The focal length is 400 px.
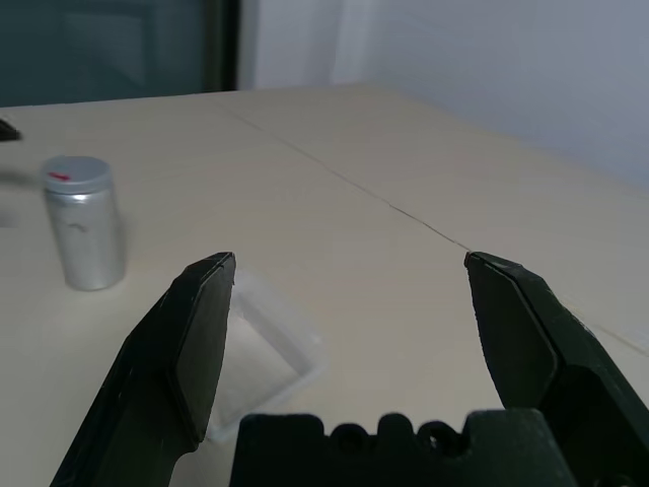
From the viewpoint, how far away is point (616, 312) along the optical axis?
460mm

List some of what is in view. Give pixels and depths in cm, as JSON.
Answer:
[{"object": "box", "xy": [259, 346], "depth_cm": 35.7}, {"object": "bottle", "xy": [83, 223], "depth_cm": 34.1}]

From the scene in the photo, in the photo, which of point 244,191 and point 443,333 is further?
point 244,191

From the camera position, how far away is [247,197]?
22.43 inches

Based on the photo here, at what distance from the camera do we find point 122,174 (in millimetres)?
578

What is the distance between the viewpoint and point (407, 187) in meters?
0.671

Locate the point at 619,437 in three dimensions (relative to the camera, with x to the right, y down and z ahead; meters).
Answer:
(0.050, 0.032, 0.066)

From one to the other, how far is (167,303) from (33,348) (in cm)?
31.2

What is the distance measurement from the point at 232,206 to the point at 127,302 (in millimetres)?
209

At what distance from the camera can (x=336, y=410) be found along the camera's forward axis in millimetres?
314

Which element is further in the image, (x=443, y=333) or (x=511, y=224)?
(x=511, y=224)

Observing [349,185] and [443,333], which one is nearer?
[443,333]

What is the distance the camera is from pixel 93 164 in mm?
346

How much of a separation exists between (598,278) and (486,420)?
1.849ft

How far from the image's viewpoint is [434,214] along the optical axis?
601 millimetres

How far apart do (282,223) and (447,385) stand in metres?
0.280

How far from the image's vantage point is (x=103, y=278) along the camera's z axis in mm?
381

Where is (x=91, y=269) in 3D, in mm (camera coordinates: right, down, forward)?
(-212, 25, 370)
